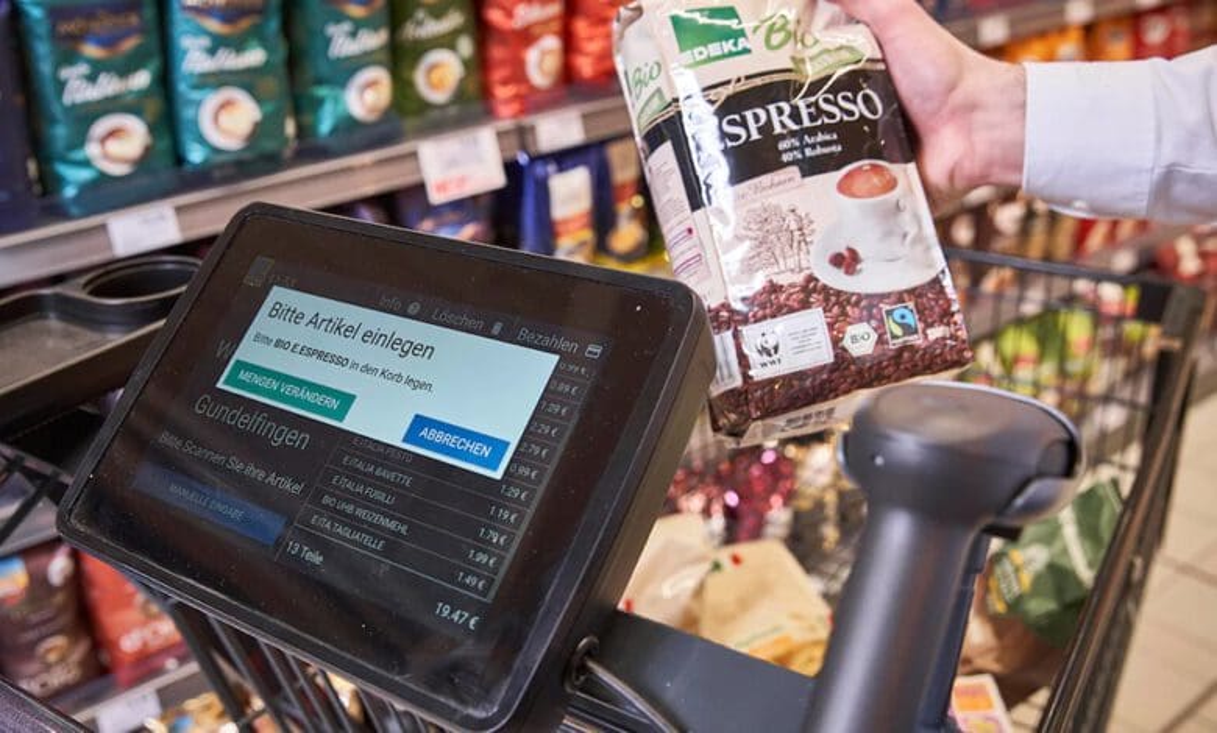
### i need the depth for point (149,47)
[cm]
About 152.0 cm from the camera.

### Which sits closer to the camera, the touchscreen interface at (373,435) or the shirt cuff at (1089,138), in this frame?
The touchscreen interface is the nearer one.

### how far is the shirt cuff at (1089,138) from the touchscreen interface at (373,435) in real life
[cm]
Roughly 52.7 cm.

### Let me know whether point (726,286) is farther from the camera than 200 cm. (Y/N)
N

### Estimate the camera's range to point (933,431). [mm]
Roughly 716 mm from the viewpoint.

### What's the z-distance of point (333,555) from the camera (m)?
About 0.816 m.

